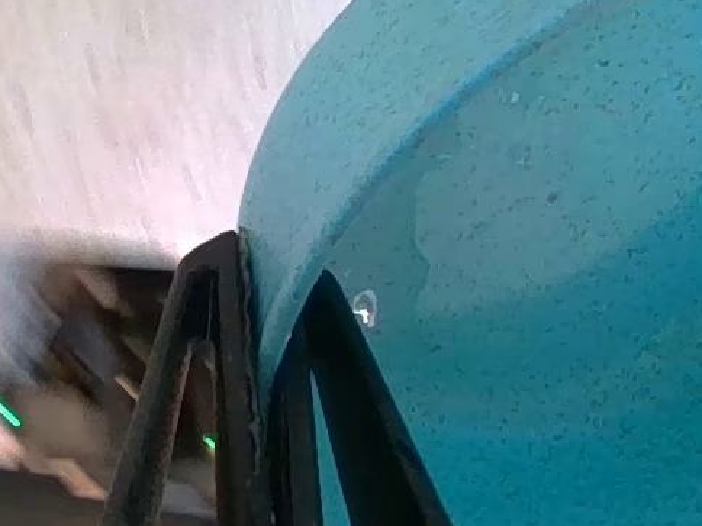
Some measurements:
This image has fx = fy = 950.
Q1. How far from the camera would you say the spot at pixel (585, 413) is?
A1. about 186 millimeters

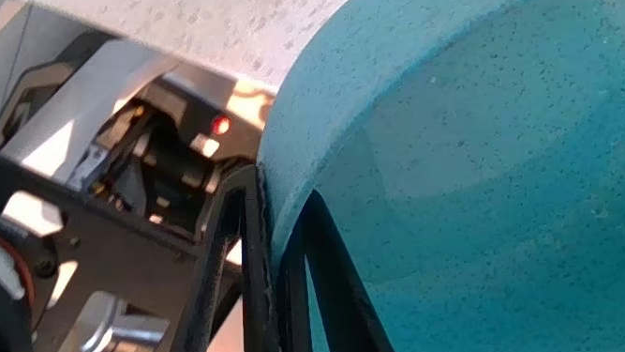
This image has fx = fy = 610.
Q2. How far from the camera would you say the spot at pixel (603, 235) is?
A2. about 169 millimeters

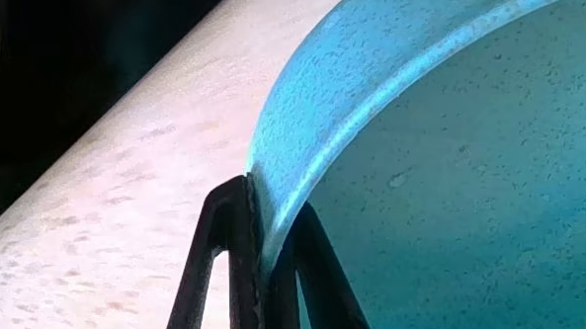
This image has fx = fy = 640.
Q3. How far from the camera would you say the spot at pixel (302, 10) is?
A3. about 207 millimeters

